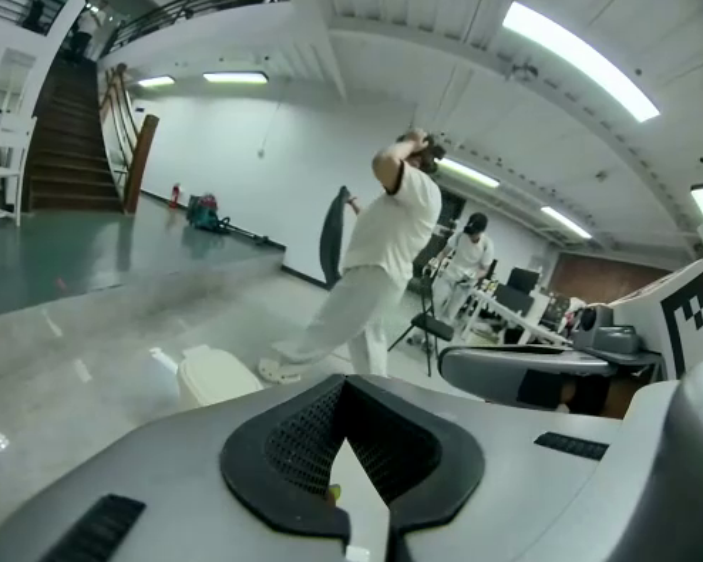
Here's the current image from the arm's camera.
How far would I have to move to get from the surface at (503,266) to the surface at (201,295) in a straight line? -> Around 18.6ft.
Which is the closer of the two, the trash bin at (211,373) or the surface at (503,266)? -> The trash bin at (211,373) is the nearer one.
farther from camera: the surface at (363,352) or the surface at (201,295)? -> That's the surface at (201,295).
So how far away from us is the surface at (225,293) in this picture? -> That's 5.8ft.
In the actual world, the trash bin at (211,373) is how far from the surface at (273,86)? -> Straight line: 12.6ft.
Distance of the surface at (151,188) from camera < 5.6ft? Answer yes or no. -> no
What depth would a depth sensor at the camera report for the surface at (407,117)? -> 7.9ft.
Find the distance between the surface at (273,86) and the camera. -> It's 8.0ft away.
